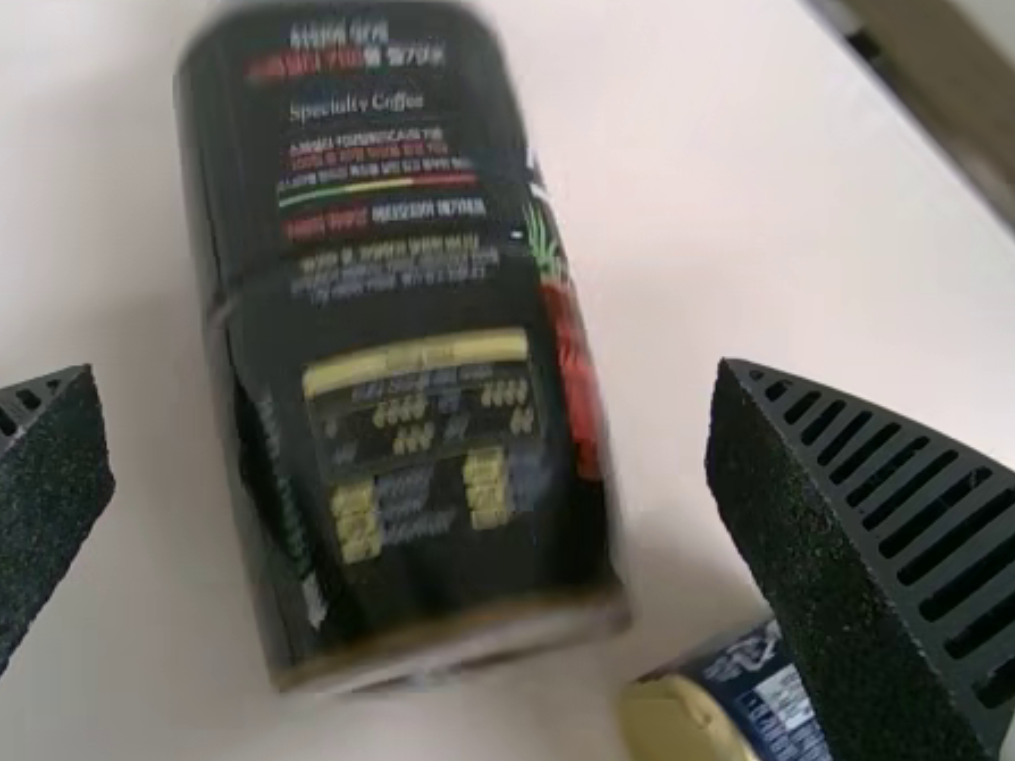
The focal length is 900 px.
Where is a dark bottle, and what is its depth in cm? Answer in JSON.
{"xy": [412, 419], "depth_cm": 13.2}
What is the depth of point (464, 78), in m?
0.16
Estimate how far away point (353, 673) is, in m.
0.13
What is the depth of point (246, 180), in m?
0.15
